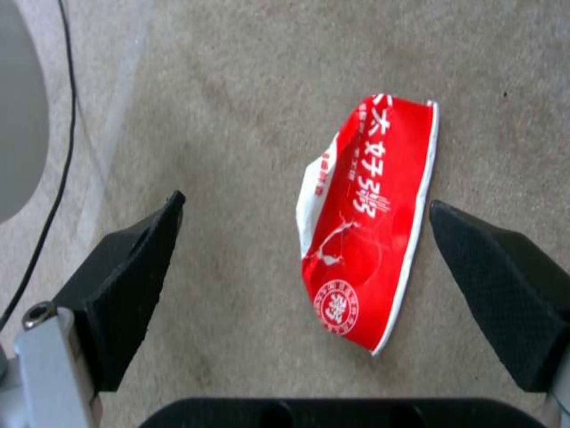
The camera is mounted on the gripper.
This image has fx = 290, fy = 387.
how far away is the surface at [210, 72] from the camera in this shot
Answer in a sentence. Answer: Along the camera's viewing axis, the surface at [210, 72] is 396 millimetres out.
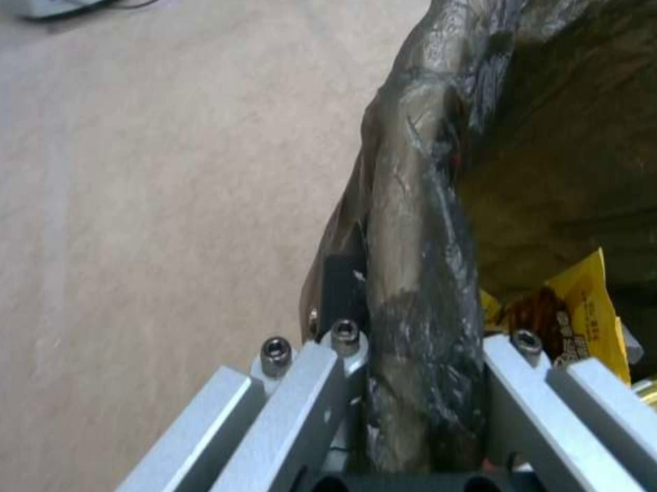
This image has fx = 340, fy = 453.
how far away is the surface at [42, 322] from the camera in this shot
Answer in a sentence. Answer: Along the camera's viewing axis, the surface at [42, 322] is 599 millimetres out.
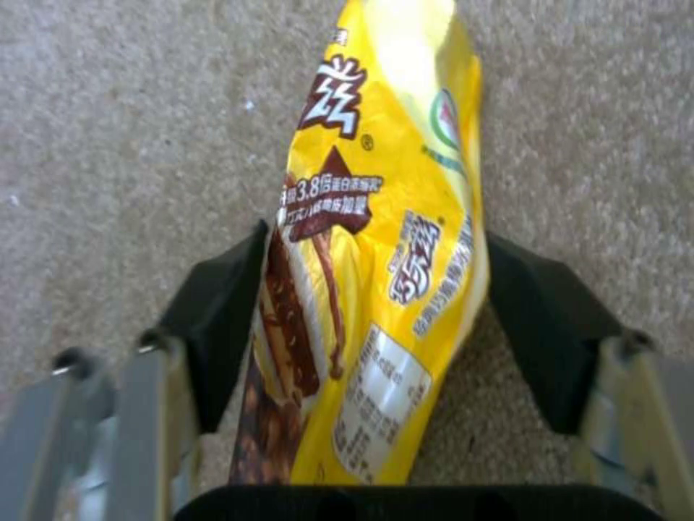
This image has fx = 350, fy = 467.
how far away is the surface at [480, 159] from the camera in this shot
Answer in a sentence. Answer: Along the camera's viewing axis, the surface at [480, 159] is 128 millimetres out.
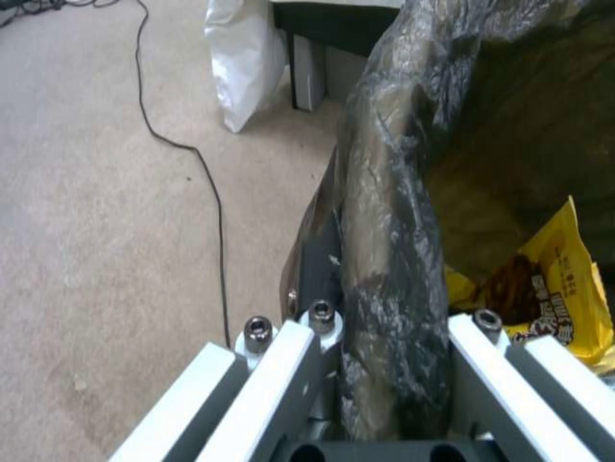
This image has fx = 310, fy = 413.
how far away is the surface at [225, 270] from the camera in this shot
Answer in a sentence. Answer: Along the camera's viewing axis, the surface at [225, 270] is 634 millimetres out.
